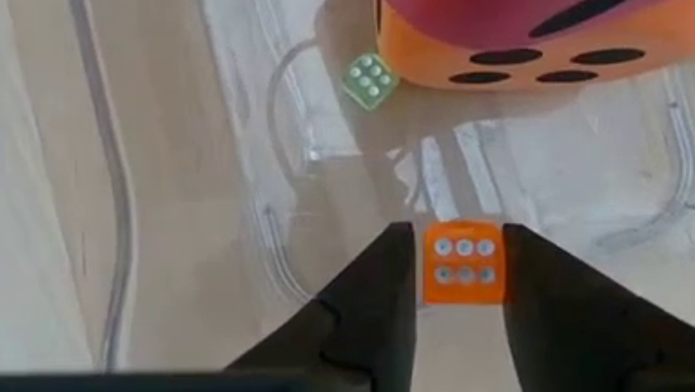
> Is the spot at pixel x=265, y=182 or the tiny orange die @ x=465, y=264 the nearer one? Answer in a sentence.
Between the spot at pixel x=265, y=182 and the tiny orange die @ x=465, y=264, the lens is nearest to the tiny orange die @ x=465, y=264.
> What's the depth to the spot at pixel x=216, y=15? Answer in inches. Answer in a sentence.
Relative to the camera, the spot at pixel x=216, y=15 sits at a depth of 7.4 in.
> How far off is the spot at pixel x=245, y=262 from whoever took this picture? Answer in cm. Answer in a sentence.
Relative to the camera, the spot at pixel x=245, y=262 sits at a depth of 18.9 cm.
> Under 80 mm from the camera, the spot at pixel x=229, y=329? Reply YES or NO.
NO
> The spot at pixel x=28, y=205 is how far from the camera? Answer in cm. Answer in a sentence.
The distance between the lens and the spot at pixel x=28, y=205 is 18.8 cm.
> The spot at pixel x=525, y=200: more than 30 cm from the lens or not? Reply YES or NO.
NO
